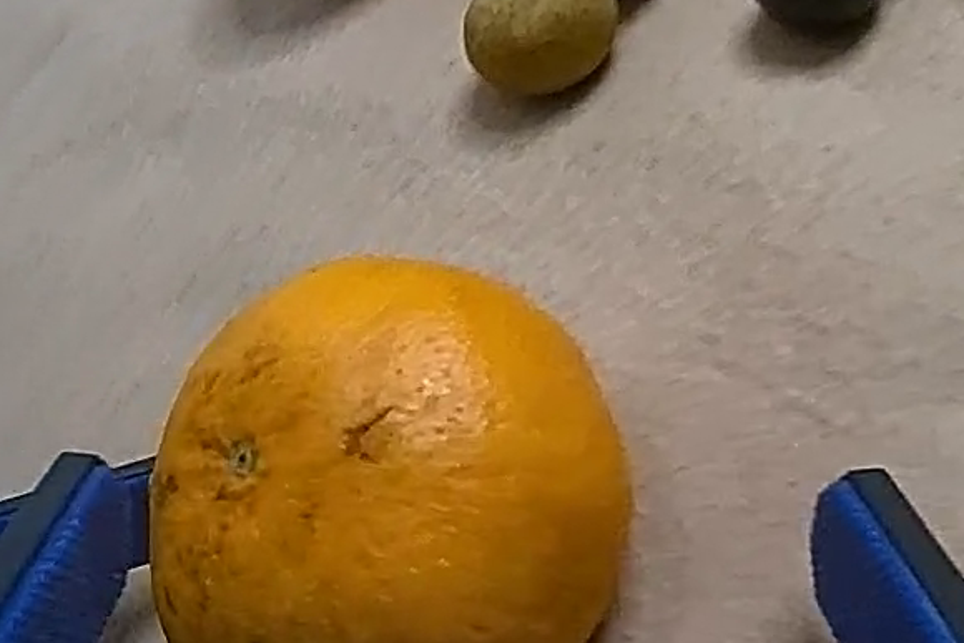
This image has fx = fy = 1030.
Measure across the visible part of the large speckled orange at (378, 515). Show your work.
Real size: about 6.3 cm
Edges: (154, 468), (624, 568)
Size in the image = sqrt((624 - 154)^2 + (568 - 468)^2) = 481 px
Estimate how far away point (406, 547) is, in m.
0.112
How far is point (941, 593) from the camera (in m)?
0.083
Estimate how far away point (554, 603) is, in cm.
11.8
